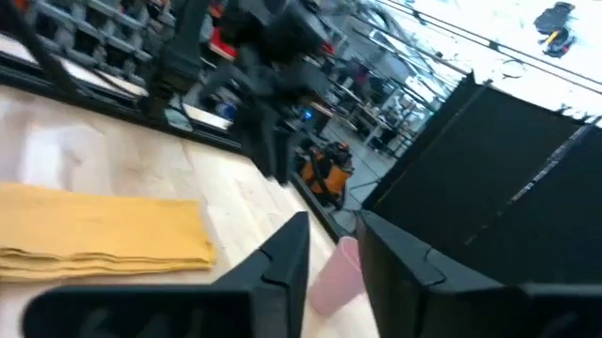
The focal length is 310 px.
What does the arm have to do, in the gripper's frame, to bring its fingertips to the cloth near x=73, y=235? Left 25.0cm, down 11.9cm, forward 17.5cm
